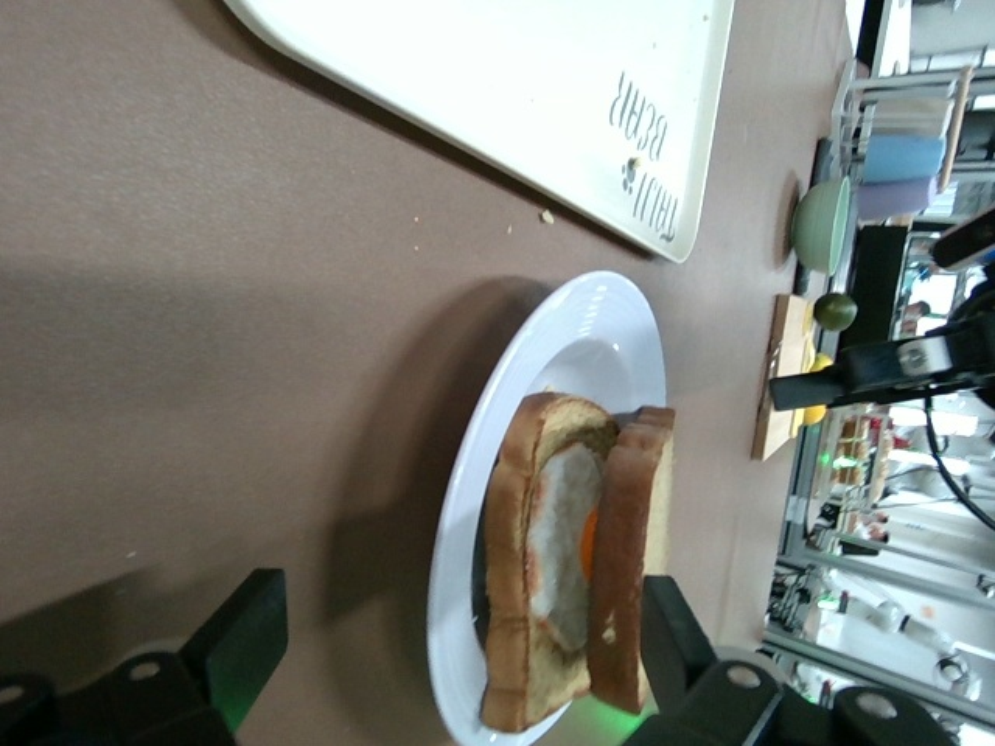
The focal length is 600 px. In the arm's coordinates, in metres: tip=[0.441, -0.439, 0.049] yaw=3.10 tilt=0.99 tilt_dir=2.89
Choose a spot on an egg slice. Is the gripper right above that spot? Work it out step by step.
Egg slice: pixel (557, 578)
Where the gripper would land: (324, 548)
Gap right in the picture ≈ 0.084 m
Gap up in the picture ≈ -0.044 m
Picture right, in the arm's axes = (cos(yaw), sin(yaw)) = (cos(3.10), sin(3.10)) = (-0.999, 0.042)
Picture up, in the arm's axes = (-sin(yaw), cos(yaw)) = (-0.042, -0.999)
Move = gap right × picture right + gap up × picture up = 0.084 × (-0.999, 0.042) + (-0.044) × (-0.042, -0.999) = (-0.082, 0.047) m
New position = tip + move = (0.441, -0.439) + (-0.082, 0.047) = (0.359, -0.392) m
Length of the move = √((-0.082)² + 0.047²) = 0.095 m
Lined up (within 0.02 m)? 0.095 ≥ 0.02, so no
